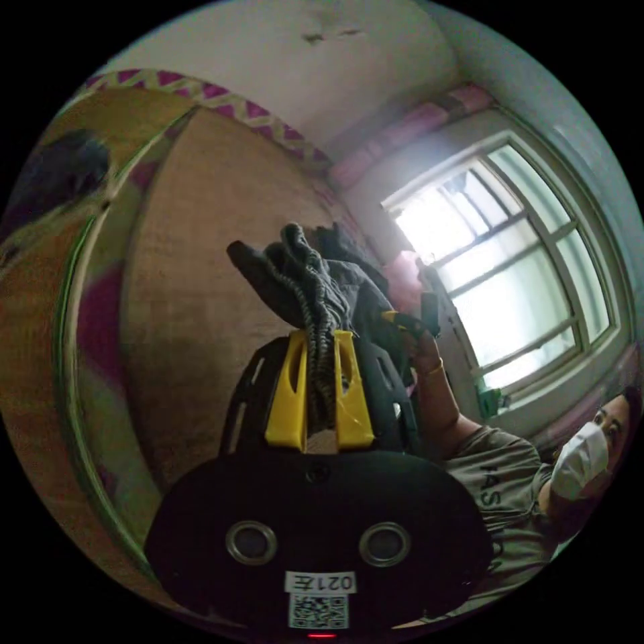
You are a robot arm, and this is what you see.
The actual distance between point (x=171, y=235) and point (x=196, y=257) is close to 70 mm.
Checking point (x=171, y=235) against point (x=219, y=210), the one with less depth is point (x=171, y=235).
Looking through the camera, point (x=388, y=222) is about 1741 mm away.
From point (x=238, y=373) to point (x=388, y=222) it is 2042 mm.
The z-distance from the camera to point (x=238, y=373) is 277 mm.
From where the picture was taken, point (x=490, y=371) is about 1209 mm away.
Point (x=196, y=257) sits 294 mm from the camera.
